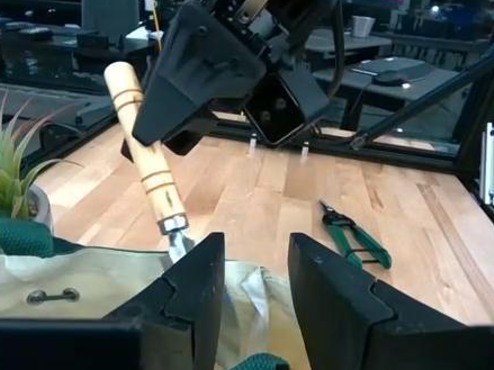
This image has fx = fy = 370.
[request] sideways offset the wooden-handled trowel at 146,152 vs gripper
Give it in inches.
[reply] Estimate: 1.9 inches to the left.
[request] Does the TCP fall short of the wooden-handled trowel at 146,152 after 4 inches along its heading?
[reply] No.
